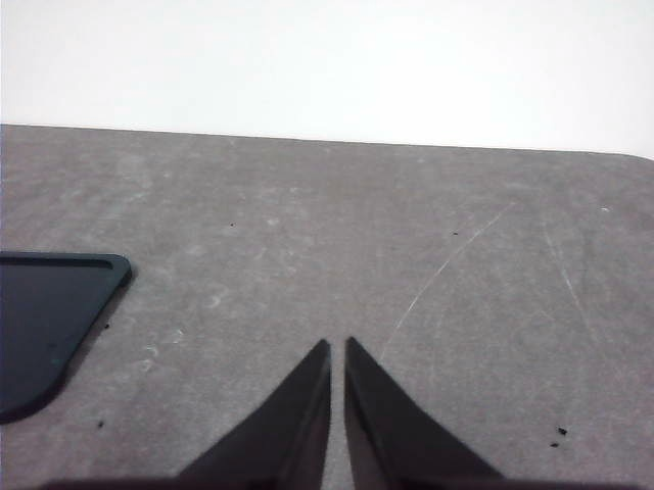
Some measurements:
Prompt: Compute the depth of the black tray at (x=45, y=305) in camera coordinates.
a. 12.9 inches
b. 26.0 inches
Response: a

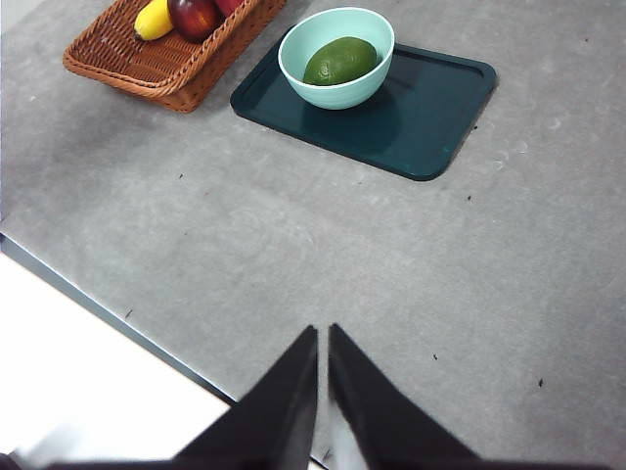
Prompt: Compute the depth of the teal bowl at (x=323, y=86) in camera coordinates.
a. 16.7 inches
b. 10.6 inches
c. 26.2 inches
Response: a

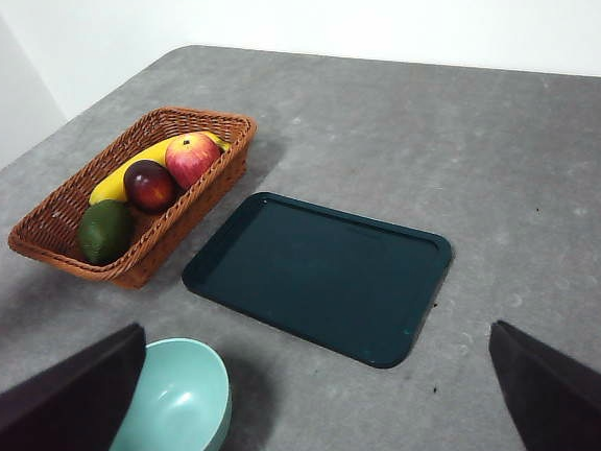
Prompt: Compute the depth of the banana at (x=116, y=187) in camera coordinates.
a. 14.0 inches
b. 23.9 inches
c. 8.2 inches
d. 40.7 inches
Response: b

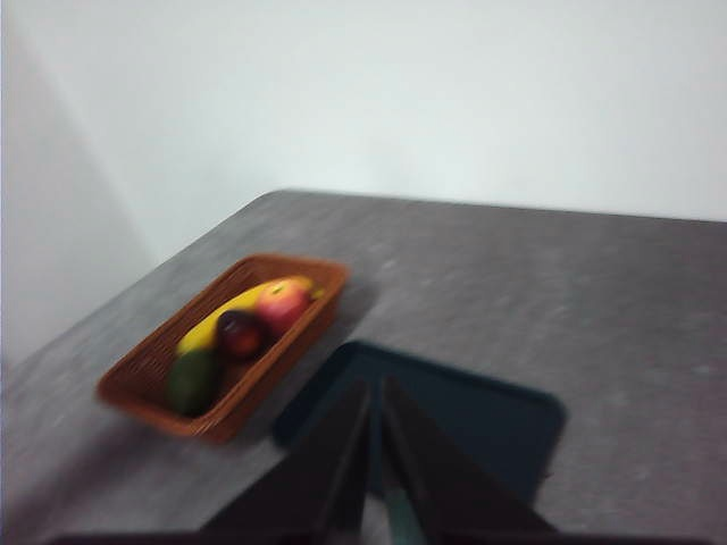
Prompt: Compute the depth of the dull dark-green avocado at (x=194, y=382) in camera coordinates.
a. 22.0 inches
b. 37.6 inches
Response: a

